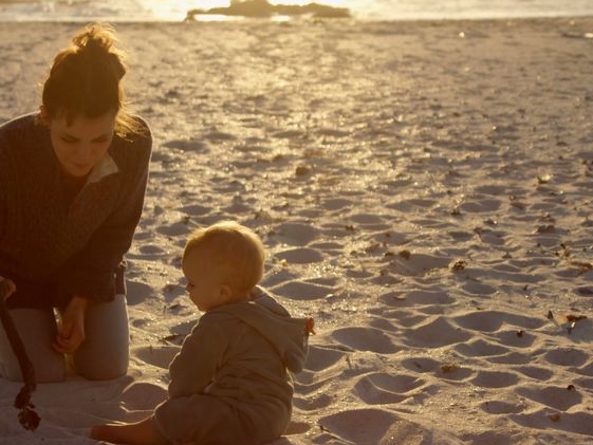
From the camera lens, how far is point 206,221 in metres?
6.09

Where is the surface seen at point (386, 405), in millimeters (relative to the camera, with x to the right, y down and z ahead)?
(334, 677, 3612)

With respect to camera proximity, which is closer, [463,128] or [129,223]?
[129,223]

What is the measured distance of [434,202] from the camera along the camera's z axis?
6.45m

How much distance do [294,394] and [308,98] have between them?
6997mm

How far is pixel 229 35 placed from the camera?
17.4 meters

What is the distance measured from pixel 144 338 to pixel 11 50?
1129cm

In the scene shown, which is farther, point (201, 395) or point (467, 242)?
point (467, 242)

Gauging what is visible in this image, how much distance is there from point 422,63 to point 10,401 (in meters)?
10.4

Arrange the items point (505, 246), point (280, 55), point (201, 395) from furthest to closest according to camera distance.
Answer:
1. point (280, 55)
2. point (505, 246)
3. point (201, 395)

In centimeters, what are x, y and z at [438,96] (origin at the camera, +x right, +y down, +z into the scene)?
(154, -137, 1049)

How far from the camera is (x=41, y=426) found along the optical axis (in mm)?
3448

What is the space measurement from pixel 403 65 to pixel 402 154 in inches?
223

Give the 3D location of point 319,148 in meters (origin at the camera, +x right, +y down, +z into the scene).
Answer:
(0.19, -0.61, 8.05)

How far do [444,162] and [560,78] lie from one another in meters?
4.67

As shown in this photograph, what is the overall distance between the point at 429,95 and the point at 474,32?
7527mm

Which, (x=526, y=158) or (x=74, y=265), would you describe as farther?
(x=526, y=158)

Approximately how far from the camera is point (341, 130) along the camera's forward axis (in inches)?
346

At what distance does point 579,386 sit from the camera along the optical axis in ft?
12.3

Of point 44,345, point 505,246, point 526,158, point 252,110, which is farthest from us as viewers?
point 252,110

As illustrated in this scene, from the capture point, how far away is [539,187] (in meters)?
6.70

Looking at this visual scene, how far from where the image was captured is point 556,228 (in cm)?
579

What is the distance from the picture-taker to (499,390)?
3.71 metres
